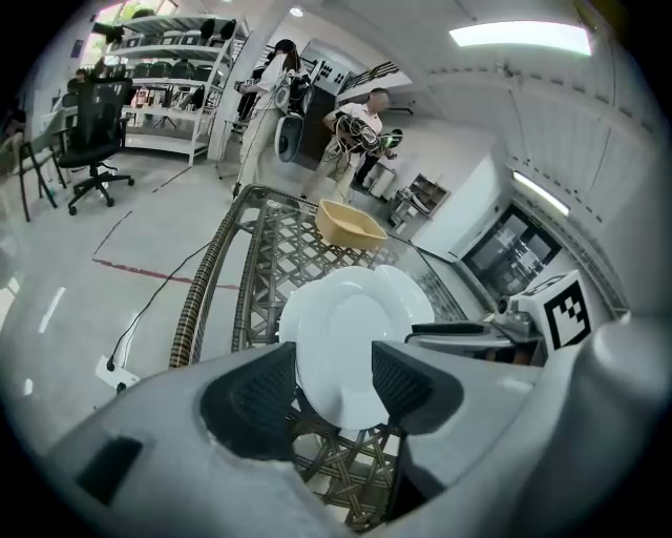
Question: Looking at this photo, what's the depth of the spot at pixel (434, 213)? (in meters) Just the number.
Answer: 2.7

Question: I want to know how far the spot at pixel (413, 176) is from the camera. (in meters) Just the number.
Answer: 3.1

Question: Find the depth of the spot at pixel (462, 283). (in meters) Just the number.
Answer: 3.6

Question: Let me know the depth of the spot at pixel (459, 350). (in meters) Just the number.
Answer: 0.1

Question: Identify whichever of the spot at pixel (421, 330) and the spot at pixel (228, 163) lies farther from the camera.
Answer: spot at pixel (228, 163)

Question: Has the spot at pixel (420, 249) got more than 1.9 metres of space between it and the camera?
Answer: Yes

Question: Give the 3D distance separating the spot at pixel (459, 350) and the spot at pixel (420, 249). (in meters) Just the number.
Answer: 3.6

